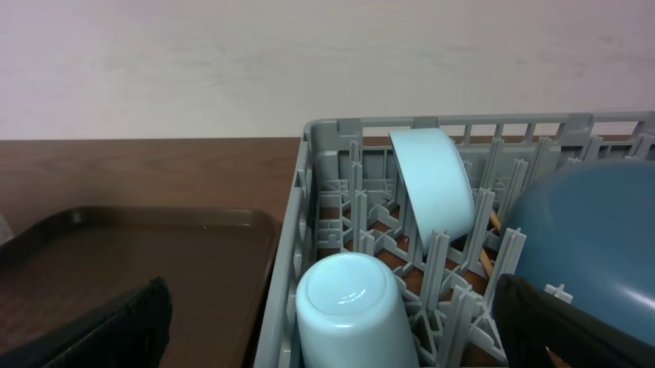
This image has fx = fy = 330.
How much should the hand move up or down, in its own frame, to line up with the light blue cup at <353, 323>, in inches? down by 2.2 inches
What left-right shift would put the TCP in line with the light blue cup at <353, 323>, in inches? right by 0.5 inches
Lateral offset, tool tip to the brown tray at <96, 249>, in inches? left by 10.0 inches
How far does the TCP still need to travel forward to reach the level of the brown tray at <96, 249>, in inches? 8.9 inches
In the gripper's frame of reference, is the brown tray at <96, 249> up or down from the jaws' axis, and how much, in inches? down by 5.8 inches
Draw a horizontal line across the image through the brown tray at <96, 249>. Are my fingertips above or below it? below
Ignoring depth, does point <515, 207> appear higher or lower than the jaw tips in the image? higher
